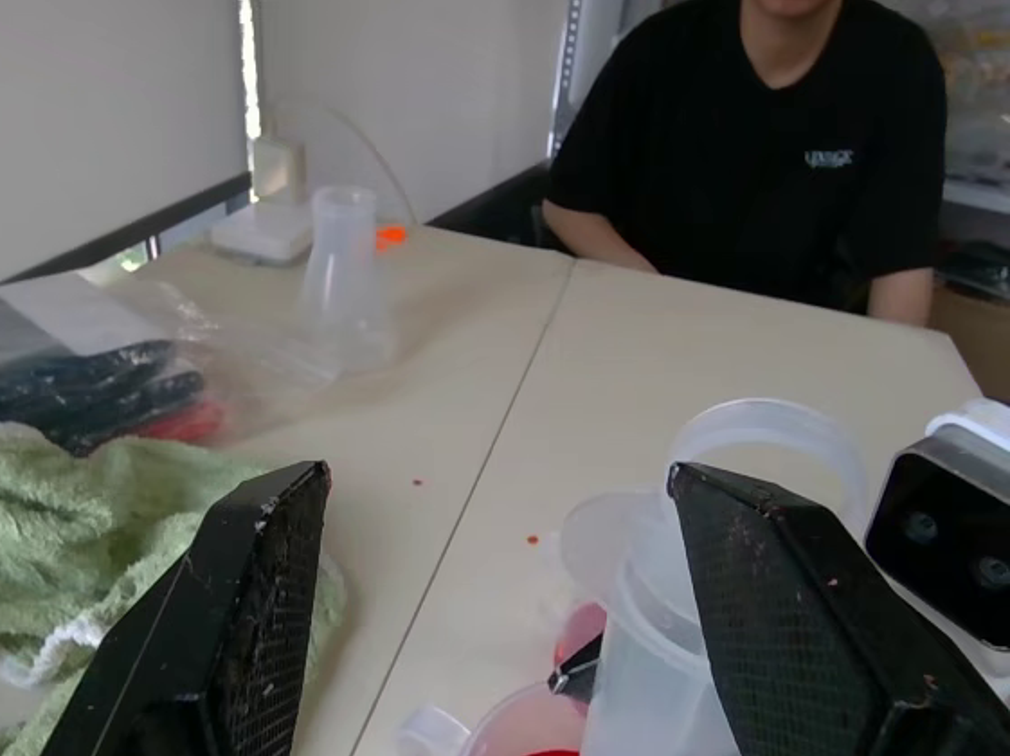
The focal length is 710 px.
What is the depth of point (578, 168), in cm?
101.6
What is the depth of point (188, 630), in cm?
6.4
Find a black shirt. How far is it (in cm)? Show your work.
Pixel: (778, 137)
Edges: (580, 112), (941, 163)
Size in pixels = √((941 − 580)² + (163 − 112)²) = 365 px
Real size ≈ 46.5 cm
Distance from the camera = focal length × real size / size in pixels = 710 × 46.5 / 365 = 90.5 cm
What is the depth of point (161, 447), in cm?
41.1
